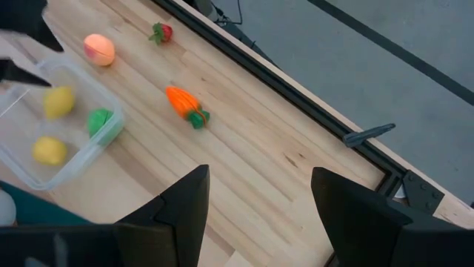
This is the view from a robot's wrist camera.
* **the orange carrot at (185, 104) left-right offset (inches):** left: 3.6
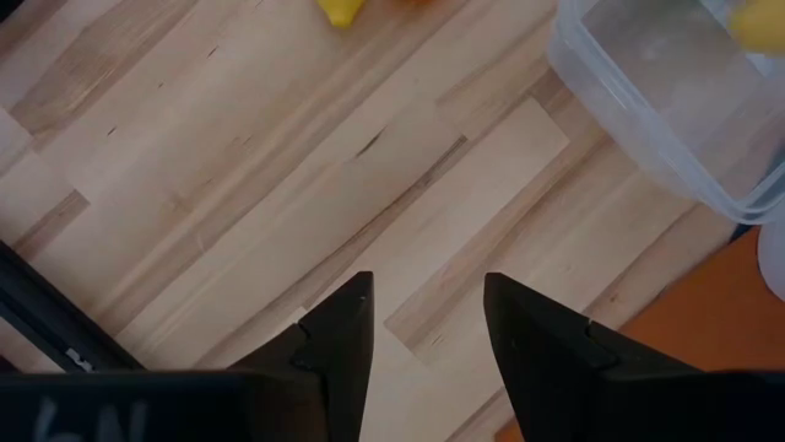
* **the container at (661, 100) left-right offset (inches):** right: 6.7
